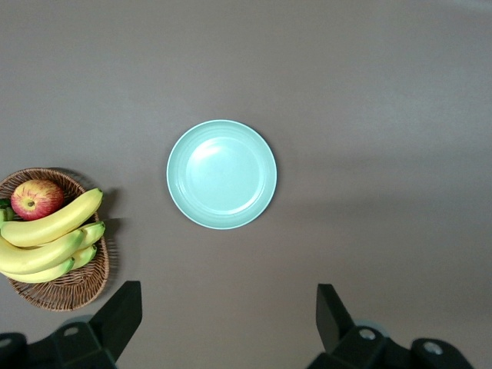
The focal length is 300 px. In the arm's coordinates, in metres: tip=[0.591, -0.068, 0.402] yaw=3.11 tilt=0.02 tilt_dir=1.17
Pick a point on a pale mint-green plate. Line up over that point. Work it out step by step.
Pale mint-green plate: at (221, 163)
Spot straight below the gripper: (244, 197)
Offset right in the picture ≈ -0.043 m
Offset up in the picture ≈ 0.066 m
Picture right, in the arm's axes = (cos(yaw), sin(yaw)) = (cos(3.11), sin(3.11)) = (-1.000, 0.032)
Picture up, in the arm's axes = (-sin(yaw), cos(yaw)) = (-0.032, -1.000)
Move = offset right × picture right + offset up × picture up = -0.043 × (-1.000, 0.032) + 0.066 × (-0.032, -1.000) = (0.041, -0.067) m
Target = tip + move = (0.591, -0.068) + (0.041, -0.067) = (0.632, -0.135) m
Length of the move = √(0.041² + (-0.067)²) = 0.079 m
Lined up before the move (within 0.02 m)? 0.079 ≥ 0.02, so no
